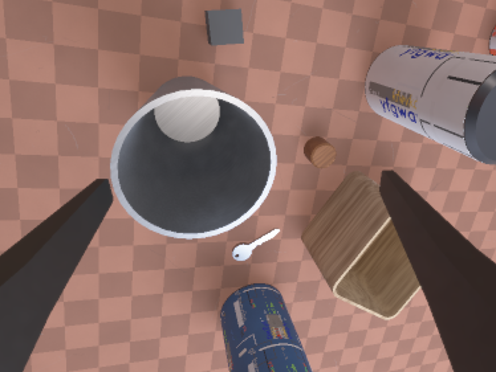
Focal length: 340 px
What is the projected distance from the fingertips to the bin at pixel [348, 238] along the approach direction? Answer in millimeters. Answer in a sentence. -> Measured along the approach axis, the fingertips are short of the bin at pixel [348, 238] by 108 mm.
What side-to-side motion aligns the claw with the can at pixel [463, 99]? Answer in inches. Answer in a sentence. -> In the left-right direction, the can at pixel [463, 99] is displaced from the claw by 4.9 in to the right.
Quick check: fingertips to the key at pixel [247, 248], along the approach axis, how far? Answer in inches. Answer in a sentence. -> In the gripper's forward direction, the gap from the tips to the key at pixel [247, 248] measures 5.2 in.
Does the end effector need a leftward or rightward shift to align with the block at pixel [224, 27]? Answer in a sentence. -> Horizontally, the block at pixel [224, 27] is offset from the gripper to the left.
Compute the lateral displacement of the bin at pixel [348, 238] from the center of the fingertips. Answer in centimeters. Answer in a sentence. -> To be in line with the bin at pixel [348, 238], the fingertips should slide 7.5 cm to the right.
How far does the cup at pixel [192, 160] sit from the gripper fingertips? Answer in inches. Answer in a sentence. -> The Euclidean distance from the gripper fingertips to the cup at pixel [192, 160] is 4.9 in.
